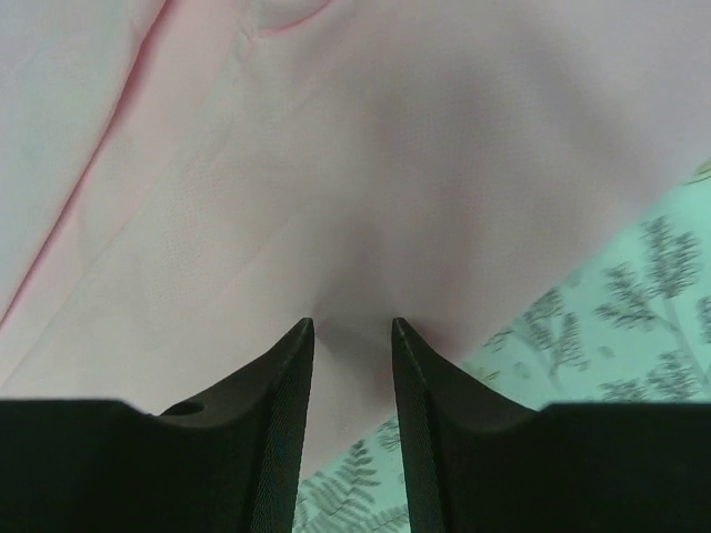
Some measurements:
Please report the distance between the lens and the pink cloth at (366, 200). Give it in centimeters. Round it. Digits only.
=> 14
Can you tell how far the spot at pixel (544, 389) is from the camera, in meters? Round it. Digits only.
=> 0.15
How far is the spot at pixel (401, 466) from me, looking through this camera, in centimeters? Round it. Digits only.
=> 17
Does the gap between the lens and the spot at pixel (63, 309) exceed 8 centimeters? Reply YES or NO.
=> YES.
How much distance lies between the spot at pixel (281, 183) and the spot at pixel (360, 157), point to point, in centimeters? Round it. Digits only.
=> 3
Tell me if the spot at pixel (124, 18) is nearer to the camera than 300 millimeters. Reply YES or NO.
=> YES.
